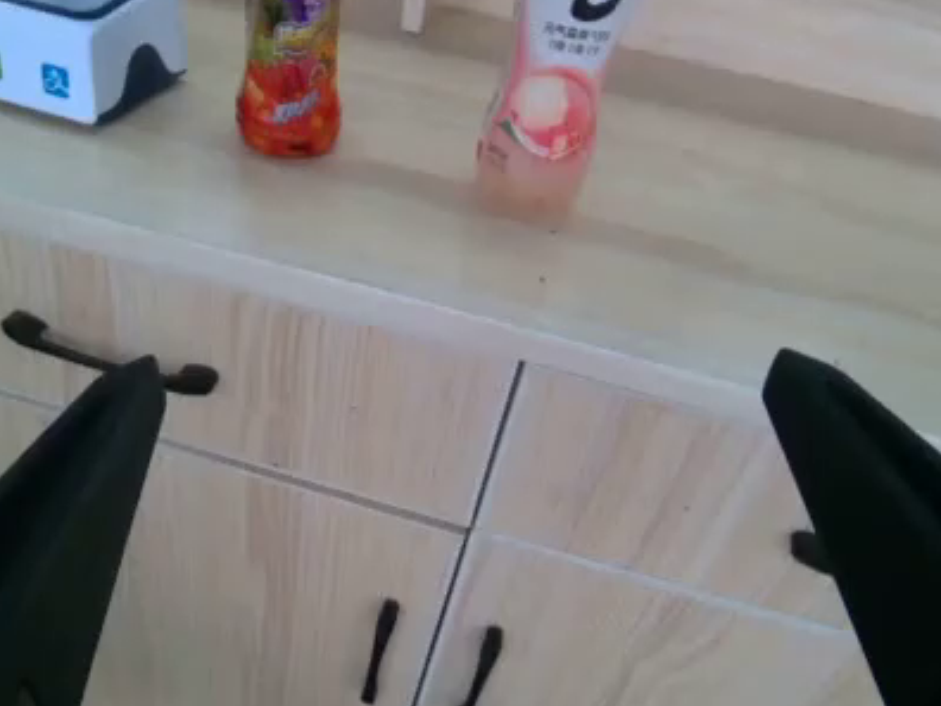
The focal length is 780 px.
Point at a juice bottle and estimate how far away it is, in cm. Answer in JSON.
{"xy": [291, 70], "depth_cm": 43.5}
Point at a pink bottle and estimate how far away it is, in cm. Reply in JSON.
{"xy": [552, 91], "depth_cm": 39.9}
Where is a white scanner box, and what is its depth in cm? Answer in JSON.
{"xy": [65, 41], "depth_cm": 43.8}
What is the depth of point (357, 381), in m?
0.41
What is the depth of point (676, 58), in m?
0.72
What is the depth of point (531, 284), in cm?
42.1
